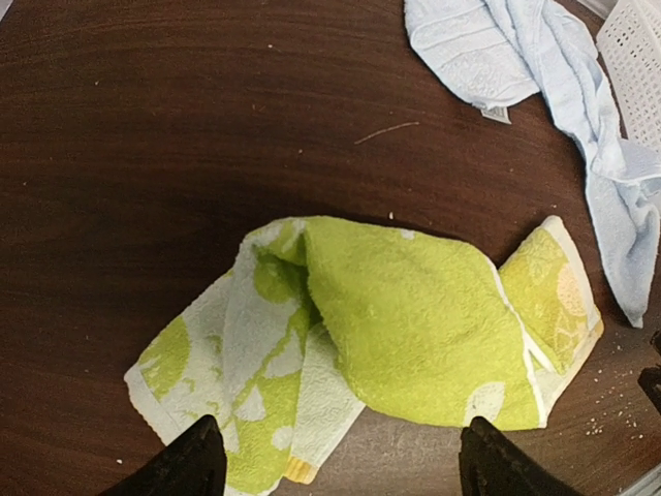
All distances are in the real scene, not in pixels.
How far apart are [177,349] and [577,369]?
0.301 m

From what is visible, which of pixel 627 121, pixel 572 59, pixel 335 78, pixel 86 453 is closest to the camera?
pixel 86 453

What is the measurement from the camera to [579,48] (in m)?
0.303

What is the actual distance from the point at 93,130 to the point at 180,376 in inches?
6.63

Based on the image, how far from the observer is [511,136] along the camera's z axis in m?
0.261

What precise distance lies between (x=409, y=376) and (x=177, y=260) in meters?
0.145

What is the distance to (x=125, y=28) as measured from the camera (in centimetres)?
19.4

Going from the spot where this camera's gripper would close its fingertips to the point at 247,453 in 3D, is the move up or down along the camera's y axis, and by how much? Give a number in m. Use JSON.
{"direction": "down", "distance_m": 0.050}

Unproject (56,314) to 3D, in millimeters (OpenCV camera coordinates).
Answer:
(-173, 34, 163)

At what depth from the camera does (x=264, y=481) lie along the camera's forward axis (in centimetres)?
16.4

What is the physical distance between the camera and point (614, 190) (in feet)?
0.877

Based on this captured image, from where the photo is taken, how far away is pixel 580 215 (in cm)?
27.1

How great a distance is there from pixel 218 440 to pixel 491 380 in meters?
0.182

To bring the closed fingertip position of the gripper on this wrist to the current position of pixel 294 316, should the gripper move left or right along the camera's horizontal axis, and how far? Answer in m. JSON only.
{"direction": "left", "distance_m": 0.022}

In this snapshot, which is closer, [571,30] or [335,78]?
[335,78]

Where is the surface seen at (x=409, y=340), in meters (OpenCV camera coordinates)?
(0.036, 0.042, 0.173)

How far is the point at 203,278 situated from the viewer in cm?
18.9

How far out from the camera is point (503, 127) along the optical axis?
260mm

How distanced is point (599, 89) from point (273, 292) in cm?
41.0

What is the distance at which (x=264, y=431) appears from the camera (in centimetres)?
15.9

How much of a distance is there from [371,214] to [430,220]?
1.67 inches

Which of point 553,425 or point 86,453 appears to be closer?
point 86,453

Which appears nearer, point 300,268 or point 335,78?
point 300,268

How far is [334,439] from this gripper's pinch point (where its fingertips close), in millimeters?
112

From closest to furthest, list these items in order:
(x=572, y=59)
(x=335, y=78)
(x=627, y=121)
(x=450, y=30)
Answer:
1. (x=335, y=78)
2. (x=450, y=30)
3. (x=572, y=59)
4. (x=627, y=121)

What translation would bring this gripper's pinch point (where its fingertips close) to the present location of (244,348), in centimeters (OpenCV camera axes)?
(-4.6, -1.1, 6.2)

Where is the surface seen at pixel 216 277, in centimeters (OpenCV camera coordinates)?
(-7.0, 1.1, 19.1)
